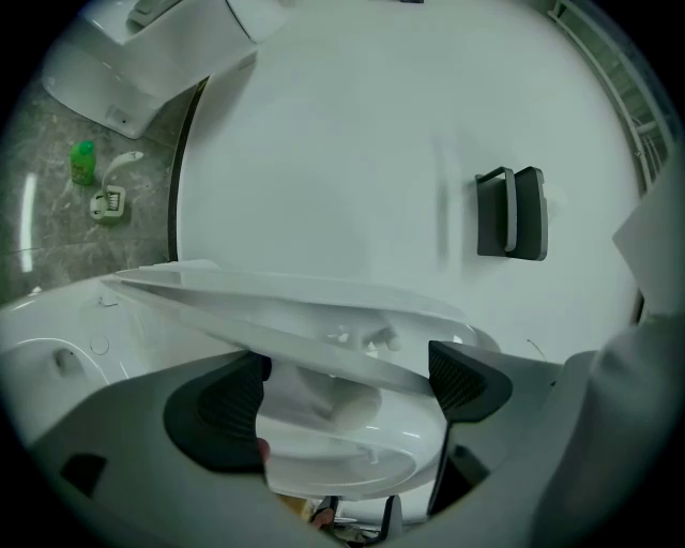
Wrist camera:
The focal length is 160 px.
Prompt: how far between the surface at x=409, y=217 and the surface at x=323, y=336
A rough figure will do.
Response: About 26 centimeters

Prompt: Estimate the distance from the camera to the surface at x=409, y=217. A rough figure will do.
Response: About 29 centimeters

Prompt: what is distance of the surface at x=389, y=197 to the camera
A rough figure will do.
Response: About 29 centimeters

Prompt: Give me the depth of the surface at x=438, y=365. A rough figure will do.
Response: About 7 centimeters

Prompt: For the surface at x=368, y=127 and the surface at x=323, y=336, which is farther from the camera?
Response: The surface at x=368, y=127

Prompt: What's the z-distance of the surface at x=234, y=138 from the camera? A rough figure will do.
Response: About 34 centimeters

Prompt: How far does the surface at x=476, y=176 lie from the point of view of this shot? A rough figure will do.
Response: About 25 centimeters

